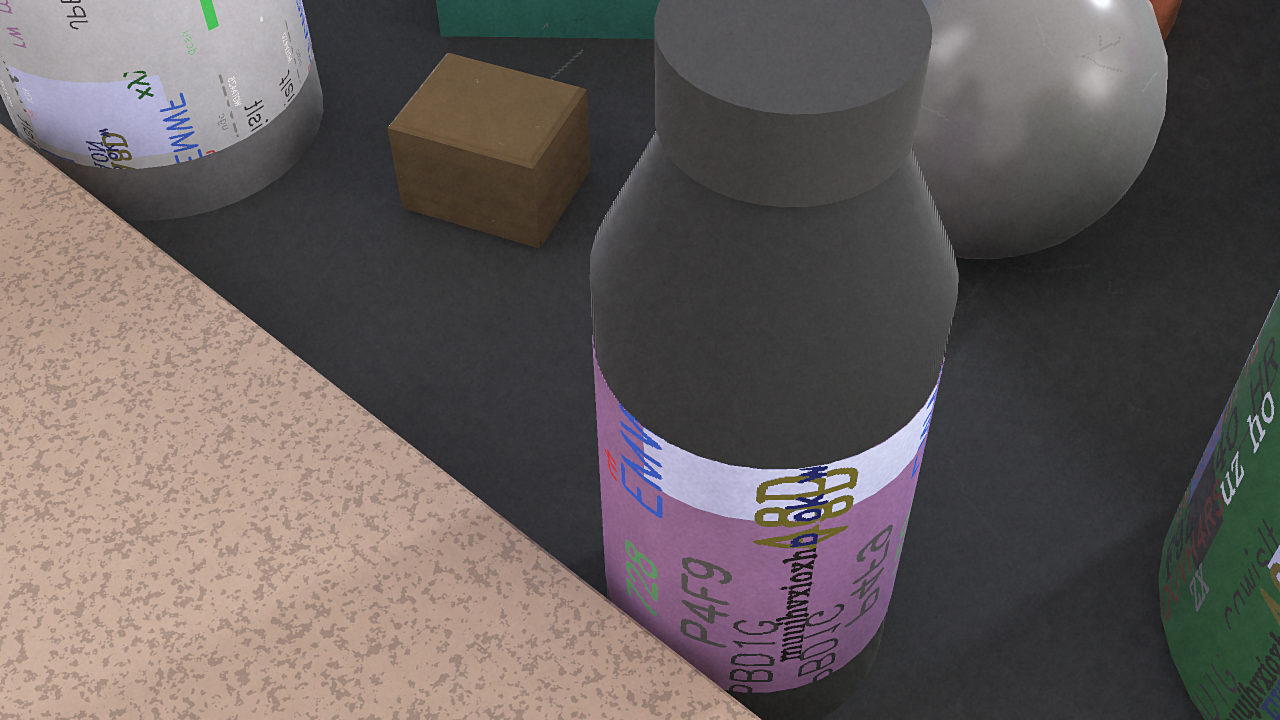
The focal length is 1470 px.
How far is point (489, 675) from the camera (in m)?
0.214
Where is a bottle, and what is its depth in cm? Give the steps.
Location: (771, 342)
Opposite edges: (593, 360), (943, 360)
Size in pixels = 943 - 593 = 350 px
Actual size ~ 4.4 cm
Distance from the camera = focal length * actual size / size in pixels = 1470 * 4.4 / 350 = 18.5 cm
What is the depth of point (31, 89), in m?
0.293
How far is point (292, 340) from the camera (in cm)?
29.4
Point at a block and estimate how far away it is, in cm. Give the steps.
Location: (491, 149)
Opposite edges: (394, 119), (586, 175)
Size in pixels = sqrt((586 - 394)**2 + (175 - 119)**2) = 200 px
Actual size ~ 4.3 cm
Distance from the camera = focal length * actual size / size in pixels = 1470 * 4.3 / 200 = 31.6 cm
